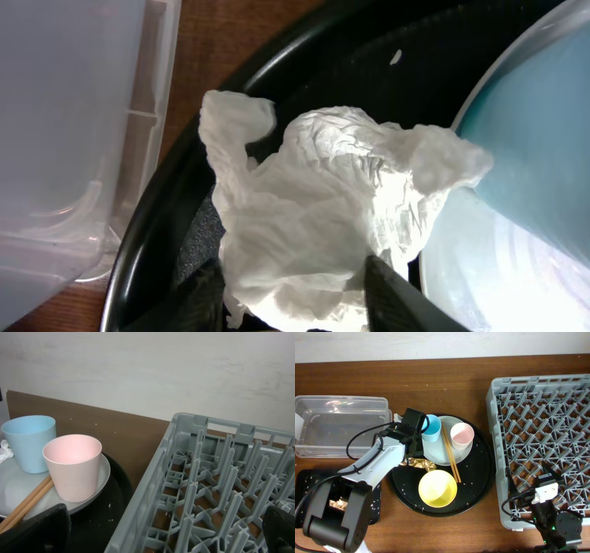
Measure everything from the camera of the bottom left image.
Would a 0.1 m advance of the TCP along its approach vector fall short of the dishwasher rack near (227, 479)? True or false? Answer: True
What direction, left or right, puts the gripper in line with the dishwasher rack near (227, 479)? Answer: The dishwasher rack near (227, 479)? right.
